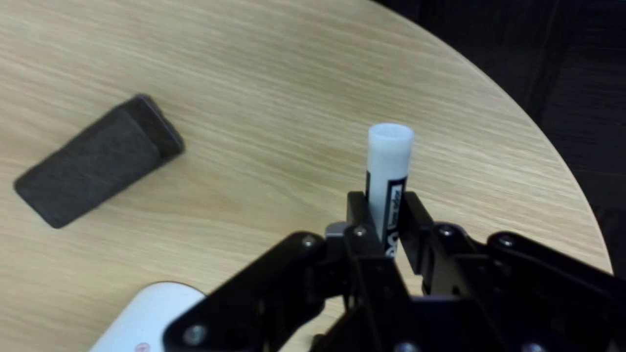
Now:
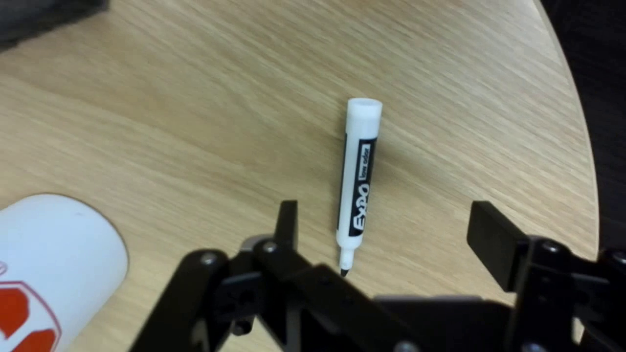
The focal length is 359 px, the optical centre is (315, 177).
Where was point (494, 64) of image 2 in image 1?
[469, 128]
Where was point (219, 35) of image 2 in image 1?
[262, 151]
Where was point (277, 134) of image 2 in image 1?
[317, 209]
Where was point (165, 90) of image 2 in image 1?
[231, 195]
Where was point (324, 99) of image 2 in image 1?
[346, 178]
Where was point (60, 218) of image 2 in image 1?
[174, 300]
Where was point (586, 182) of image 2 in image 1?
[575, 198]
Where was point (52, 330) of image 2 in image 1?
out of view
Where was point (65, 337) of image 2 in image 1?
out of view
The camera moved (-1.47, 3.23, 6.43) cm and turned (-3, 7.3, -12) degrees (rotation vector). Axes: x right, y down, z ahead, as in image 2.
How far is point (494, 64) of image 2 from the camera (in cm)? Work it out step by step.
Match in image 1: (469, 128)
Lens distortion: small
With the camera's turn undone = (469, 128) rotated by (3, -7.3, 12) degrees = (427, 139)
Parallax in y = 139 - 64 = 75 px
Pixels from centre = 139 - 177 = -38 px
Depth = (focal length * move down - pixels from centre * move ahead) / parallax = (359 * 3.23 - (-38) * 6.43) / 75 = (1159.57 - (-244.34)) / 75 = 1403.91 / 75 = 18.7 cm
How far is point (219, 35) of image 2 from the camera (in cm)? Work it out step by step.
Match in image 1: (262, 151)
Lens distortion: small
With the camera's turn undone = (262, 151) rotated by (3, -7.3, 12) degrees = (223, 115)
Parallax in y = 115 - 35 = 80 px
Pixels from centre = 115 - 177 = -62 px
Depth = (focal length * move down - pixels from centre * move ahead) / parallax = (359 * 3.23 - (-62) * 6.43) / 80 = (1159.57 - (-398.66)) / 80 = 1558.23 / 80 = 19.5 cm
